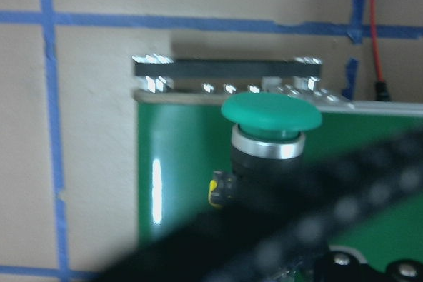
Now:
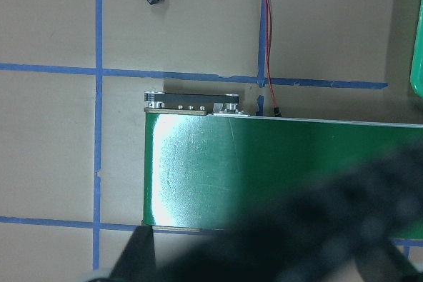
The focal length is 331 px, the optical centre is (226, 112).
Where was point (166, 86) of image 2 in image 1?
[175, 42]
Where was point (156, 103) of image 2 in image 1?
[157, 80]
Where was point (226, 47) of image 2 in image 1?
out of view
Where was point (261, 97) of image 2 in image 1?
[353, 62]
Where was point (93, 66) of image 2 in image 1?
[37, 8]
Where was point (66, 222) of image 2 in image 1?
[17, 269]
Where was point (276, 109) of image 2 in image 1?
[380, 85]
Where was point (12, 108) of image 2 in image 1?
out of view
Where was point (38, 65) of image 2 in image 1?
out of view
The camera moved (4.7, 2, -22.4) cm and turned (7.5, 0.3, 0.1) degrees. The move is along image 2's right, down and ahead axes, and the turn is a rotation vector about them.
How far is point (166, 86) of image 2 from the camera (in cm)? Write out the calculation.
Same point in image 1: (175, 42)
Lens distortion: small
Corrected for the turn = (175, 42) rotated by (-7.5, -0.3, -0.1) degrees = (174, 86)
Parallax in x = 174 - 166 = 8 px, too small to triangulate
Depth ≈ 48.9 cm
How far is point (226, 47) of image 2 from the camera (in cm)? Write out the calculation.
Same point in image 1: out of view, so can't triangulate
Depth ≈ 48.1 cm
